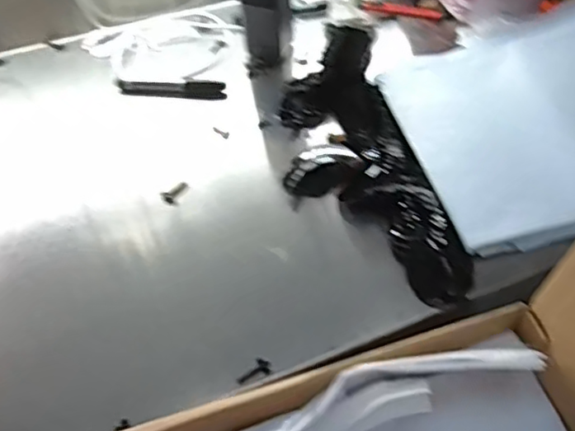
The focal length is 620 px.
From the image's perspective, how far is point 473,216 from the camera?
58.9 centimetres

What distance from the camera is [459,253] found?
0.574 m

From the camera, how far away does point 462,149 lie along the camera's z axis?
665 mm

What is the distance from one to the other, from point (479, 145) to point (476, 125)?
0.034 m

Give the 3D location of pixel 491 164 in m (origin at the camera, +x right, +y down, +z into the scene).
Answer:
(0.222, -0.055, 0.646)

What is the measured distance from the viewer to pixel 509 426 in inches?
19.21

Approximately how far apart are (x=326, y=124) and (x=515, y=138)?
219 millimetres

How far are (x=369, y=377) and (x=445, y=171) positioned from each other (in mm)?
258

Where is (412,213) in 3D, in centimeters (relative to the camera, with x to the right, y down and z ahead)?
(12.8, -0.1, 61.0)

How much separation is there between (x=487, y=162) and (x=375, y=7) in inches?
14.46

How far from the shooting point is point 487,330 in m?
0.507

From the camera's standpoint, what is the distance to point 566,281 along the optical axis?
455 mm

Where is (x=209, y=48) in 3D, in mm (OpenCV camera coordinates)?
(-97, -223, 873)

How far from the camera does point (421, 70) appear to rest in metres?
0.777

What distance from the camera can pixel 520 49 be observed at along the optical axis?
0.767m

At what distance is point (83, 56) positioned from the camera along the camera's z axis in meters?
0.878
